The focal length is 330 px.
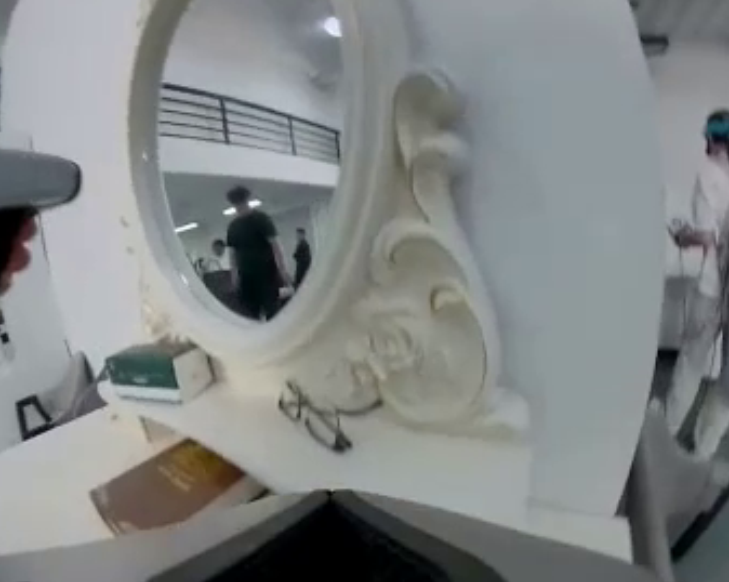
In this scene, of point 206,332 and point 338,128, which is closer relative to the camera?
point 338,128

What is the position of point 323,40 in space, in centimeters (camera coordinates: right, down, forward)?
(-4.0, -27.9, 31.7)

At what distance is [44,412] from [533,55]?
1968mm

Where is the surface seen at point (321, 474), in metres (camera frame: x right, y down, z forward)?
(-0.038, 0.168, 0.268)

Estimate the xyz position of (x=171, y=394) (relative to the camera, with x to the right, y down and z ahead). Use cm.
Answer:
(-29.0, 15.3, 42.6)

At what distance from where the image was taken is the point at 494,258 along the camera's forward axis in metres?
0.285

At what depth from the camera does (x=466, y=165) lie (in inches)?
10.97

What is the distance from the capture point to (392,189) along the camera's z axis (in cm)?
28.7

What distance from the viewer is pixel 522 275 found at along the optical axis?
10.88 inches

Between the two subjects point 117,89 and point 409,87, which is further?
point 117,89

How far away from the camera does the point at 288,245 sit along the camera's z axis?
411mm

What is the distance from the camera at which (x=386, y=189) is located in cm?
28.7

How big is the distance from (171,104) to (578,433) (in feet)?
2.460

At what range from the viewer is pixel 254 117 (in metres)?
0.406

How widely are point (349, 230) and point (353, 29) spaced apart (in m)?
0.196

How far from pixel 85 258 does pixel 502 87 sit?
114.5cm

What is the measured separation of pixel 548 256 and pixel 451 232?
3.41 inches

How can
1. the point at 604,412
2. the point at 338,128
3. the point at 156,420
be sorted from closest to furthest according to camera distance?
1. the point at 604,412
2. the point at 338,128
3. the point at 156,420

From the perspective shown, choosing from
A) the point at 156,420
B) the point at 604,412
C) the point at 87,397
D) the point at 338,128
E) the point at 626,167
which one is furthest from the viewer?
the point at 87,397

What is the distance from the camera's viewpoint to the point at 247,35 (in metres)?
0.378

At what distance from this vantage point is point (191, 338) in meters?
0.501

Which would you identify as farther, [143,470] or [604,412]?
[143,470]

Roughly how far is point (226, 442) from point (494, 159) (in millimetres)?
401
